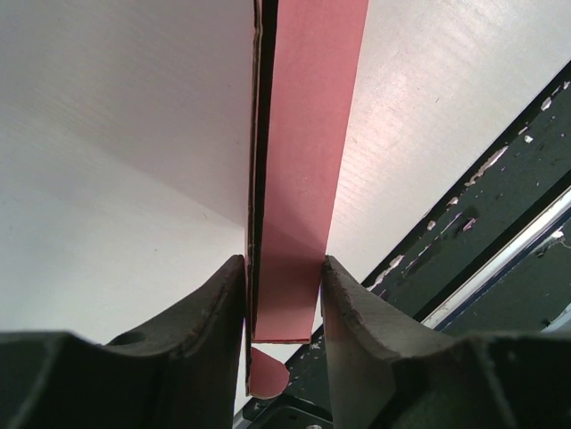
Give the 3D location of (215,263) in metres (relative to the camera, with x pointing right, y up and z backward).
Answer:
(-0.042, -0.029, -0.229)

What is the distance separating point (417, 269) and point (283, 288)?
0.417 ft

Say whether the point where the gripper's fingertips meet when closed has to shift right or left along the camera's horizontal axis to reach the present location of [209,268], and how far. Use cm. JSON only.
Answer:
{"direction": "left", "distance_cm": 4.5}

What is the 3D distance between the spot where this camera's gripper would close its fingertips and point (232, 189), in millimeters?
70

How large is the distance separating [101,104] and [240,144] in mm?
69

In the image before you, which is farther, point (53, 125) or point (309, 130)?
point (53, 125)

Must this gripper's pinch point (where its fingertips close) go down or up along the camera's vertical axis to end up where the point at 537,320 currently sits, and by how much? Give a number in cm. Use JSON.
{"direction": "down", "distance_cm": 5.0}

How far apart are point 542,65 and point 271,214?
0.153 m

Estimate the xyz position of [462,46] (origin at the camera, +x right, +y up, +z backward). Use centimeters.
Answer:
(8.1, 7.6, -17.3)

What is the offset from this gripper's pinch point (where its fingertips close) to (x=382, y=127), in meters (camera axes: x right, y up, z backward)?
(0.049, 0.062, -0.041)

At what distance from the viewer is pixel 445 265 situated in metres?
0.230

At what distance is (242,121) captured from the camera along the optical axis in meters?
0.188

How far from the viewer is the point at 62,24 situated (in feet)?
0.547

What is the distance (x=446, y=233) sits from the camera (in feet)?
0.718

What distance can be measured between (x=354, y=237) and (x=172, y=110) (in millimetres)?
119

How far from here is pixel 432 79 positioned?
18.0 centimetres

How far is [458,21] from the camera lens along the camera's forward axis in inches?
6.62

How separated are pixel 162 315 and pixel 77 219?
0.154 metres

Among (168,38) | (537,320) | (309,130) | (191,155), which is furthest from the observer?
(537,320)

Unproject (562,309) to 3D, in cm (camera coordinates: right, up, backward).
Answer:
(17.8, -6.1, -24.3)

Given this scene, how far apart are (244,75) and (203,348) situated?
0.140m

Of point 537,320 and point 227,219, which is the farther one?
point 537,320

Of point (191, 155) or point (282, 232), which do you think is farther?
point (191, 155)

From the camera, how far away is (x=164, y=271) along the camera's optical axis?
0.759 feet

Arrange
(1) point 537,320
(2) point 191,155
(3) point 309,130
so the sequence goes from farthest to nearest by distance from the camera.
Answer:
(1) point 537,320 → (2) point 191,155 → (3) point 309,130

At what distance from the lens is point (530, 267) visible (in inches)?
8.92

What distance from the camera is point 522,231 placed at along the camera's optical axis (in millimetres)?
218
